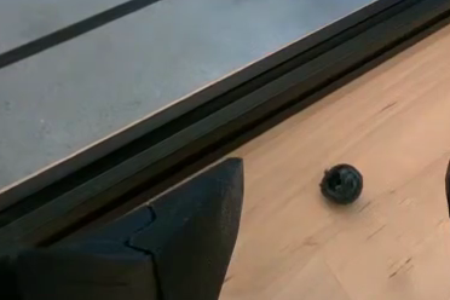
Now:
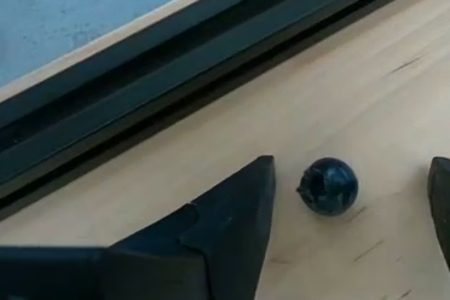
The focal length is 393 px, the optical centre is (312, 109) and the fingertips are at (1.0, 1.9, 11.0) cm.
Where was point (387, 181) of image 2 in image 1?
[385, 184]
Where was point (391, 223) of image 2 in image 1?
[391, 211]
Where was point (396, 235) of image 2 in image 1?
[396, 219]
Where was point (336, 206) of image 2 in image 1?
[349, 195]
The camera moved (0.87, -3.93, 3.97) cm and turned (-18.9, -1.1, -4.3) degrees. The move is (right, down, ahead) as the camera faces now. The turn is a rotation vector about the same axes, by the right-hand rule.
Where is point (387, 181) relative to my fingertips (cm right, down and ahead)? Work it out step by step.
In image 1: (385, 184)
Lens distortion: small
Without the rotation = (385, 184) rotated by (18.9, 1.1, 4.3) degrees = (391, 59)
Parallax in y = 59 − 181 = -122 px
Pixels from centre = 59 − 109 = -50 px
Depth = (focal length × move down − pixels from centre × move ahead) ÷ parallax = (393 × (-3.93) − (-50) × 3.97) ÷ (-122) = (-1544.49 − (-198.5)) ÷ (-122) = -1345.99 ÷ (-122) = 11.0 cm
Right of the camera = (x − centre x) × depth ÷ focal length = (387 − 312) × 11.0 ÷ 393 = 2.1 cm
Down from the camera = (y − centre y) × depth ÷ focal length = (181 − 109) × 11.0 ÷ 393 = 2.0 cm
Offset = (right, down, depth) − fingertips = (2.1, 2.0, 11.0) − (1.0, 1.9, 11.0) = (1.1, 0.1, 0.0) cm
Between the fingers? yes
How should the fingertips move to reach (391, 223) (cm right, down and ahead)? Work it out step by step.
In image 1: (391, 211)
Lens distortion: small
Without the rotation = (391, 211) rotated by (18.9, 1.1, 4.3) degrees = (393, 85)
Parallax in y = 85 − 223 = -138 px
Pixels from centre = 85 − 109 = -24 px
Depth = (focal length × move down − pixels from centre × move ahead) ÷ parallax = (393 × (-3.93) − (-24) × 3.97) ÷ (-138) = (-1544.49 − (-95.28)) ÷ (-138) = -1449.21 ÷ (-138) = 10.5 cm
Right of the camera = (x − centre x) × depth ÷ focal length = (391 − 312) × 10.5 ÷ 393 = 2.1 cm
Down from the camera = (y − centre y) × depth ÷ focal length = (223 − 109) × 10.5 ÷ 393 = 3.0 cm
Offset = (right, down, depth) − fingertips = (2.1, 3.0, 10.5) − (1.0, 1.9, 11.0) = (1.1, 1.1, -0.5) cm
Between the fingers? yes
